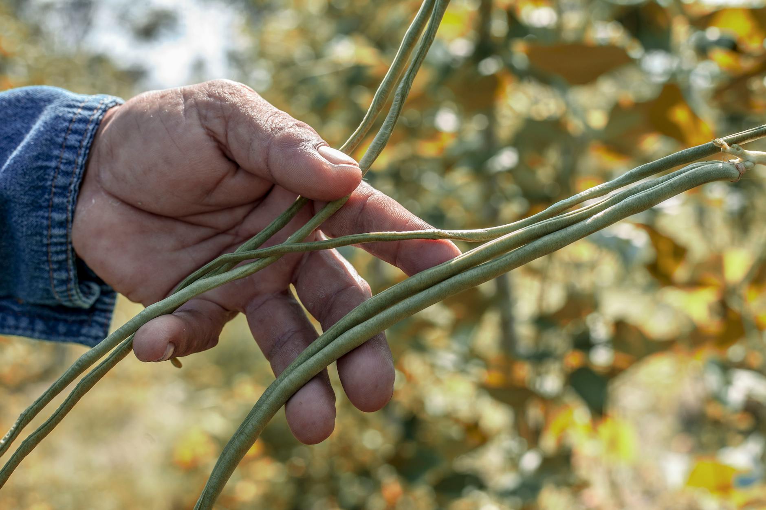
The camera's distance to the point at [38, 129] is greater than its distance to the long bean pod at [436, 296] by 15.0 cm.
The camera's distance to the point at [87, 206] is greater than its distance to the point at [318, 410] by 11.5 cm.
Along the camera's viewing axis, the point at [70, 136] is 51.7 cm out.
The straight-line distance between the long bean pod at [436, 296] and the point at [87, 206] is 23.8 cm.
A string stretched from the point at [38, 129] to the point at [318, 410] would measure 25.6 cm.
